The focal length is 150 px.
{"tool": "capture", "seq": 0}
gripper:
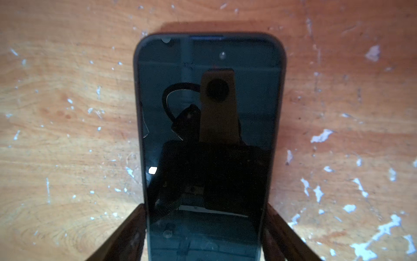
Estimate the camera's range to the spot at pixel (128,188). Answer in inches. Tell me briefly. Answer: About 4.1 in.
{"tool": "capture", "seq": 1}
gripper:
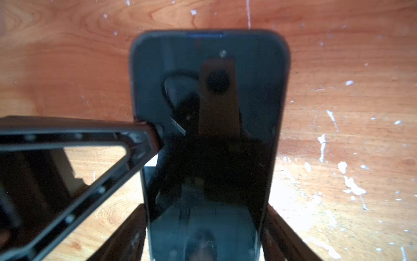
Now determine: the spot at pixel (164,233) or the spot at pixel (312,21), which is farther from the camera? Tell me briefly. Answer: The spot at pixel (312,21).
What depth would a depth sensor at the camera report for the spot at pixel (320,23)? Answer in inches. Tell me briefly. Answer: Roughly 4.5 in from the viewpoint.
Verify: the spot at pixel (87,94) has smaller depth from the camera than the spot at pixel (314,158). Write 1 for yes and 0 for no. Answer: 0
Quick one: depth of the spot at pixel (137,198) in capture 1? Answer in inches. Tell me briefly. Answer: Estimated at 6.7 in.
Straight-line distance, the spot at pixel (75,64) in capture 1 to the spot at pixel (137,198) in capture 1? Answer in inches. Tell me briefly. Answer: Around 6.1 in, point to point.
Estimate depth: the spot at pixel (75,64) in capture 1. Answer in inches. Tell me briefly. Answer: Around 6.2 in.
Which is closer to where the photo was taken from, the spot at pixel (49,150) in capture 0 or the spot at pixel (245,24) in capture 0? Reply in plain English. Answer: The spot at pixel (245,24) in capture 0, by the look of it.
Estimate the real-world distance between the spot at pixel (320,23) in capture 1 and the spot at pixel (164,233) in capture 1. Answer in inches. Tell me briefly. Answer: approx 7.2 in
